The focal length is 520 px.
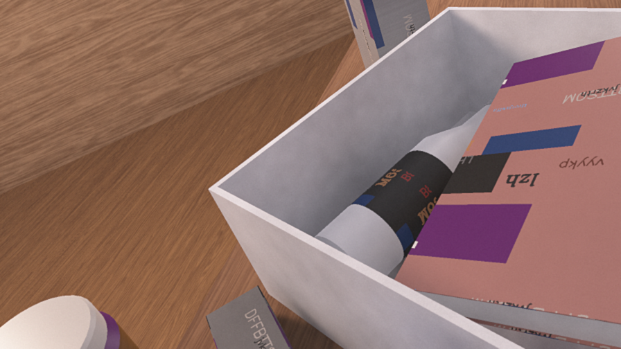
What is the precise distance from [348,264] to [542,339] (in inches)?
5.93

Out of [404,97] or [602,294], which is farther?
[404,97]

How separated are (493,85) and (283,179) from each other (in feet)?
0.803

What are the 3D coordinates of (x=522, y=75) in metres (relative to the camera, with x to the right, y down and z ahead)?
(0.164, -0.077, 0.403)

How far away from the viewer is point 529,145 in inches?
13.33

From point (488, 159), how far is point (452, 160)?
0.070 meters

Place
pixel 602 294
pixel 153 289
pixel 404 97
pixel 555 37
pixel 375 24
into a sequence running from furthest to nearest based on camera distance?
pixel 153 289
pixel 375 24
pixel 404 97
pixel 555 37
pixel 602 294

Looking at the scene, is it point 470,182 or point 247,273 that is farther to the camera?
point 247,273

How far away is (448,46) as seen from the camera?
51.6cm

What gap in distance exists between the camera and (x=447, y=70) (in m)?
0.525

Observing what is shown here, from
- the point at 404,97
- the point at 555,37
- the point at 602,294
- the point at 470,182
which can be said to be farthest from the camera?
the point at 404,97

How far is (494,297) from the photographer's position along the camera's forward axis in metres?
0.270

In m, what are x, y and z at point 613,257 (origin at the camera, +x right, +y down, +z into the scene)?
(0.141, 0.039, 0.243)

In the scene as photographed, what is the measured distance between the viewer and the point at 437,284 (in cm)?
30.2

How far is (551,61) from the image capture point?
1.280 ft

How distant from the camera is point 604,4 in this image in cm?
66.1

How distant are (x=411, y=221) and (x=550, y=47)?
20.2cm

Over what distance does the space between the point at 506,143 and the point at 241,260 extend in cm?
26.9

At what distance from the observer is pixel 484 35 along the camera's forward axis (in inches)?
19.37

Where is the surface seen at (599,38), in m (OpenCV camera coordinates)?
(0.230, -0.108, 0.413)

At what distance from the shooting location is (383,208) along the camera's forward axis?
0.397 meters

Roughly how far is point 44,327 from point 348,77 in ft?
1.810

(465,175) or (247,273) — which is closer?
(465,175)
